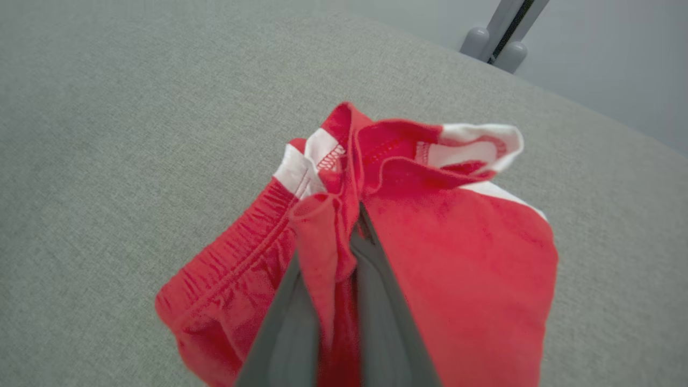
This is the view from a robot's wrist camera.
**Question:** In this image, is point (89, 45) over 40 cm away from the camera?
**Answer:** no

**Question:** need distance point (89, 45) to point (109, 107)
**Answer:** 10.0 cm

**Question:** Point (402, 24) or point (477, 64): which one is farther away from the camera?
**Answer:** point (402, 24)

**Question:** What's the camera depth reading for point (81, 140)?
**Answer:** 19.2 cm

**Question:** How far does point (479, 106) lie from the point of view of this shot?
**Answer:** 22.2 cm

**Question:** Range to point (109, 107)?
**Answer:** 20.5 cm

